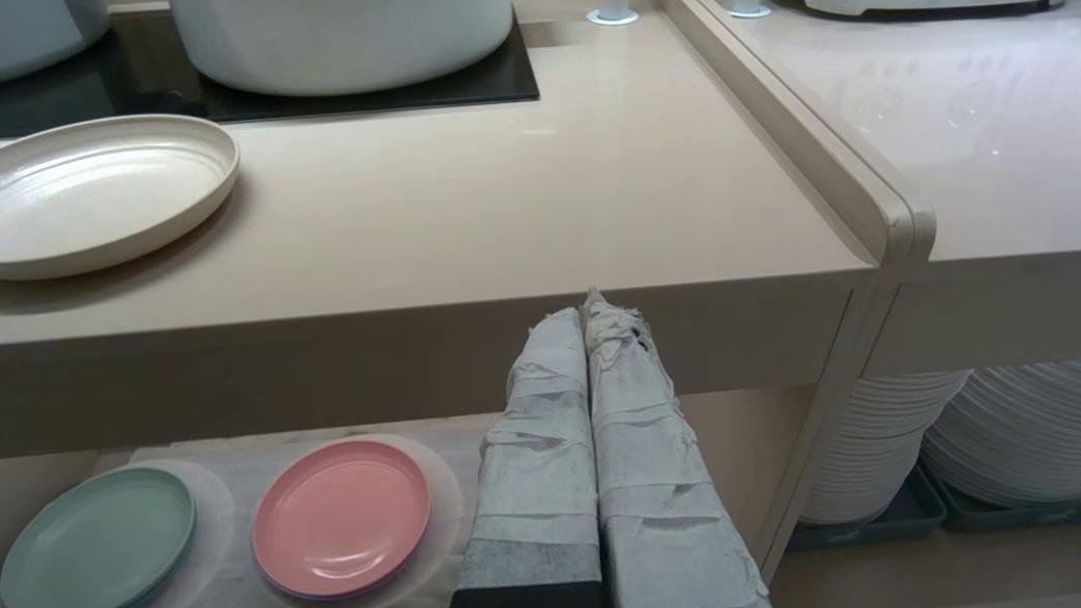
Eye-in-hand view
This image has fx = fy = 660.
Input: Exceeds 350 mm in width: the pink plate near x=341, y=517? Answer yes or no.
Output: no
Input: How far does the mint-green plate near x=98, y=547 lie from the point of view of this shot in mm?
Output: approximately 721 mm
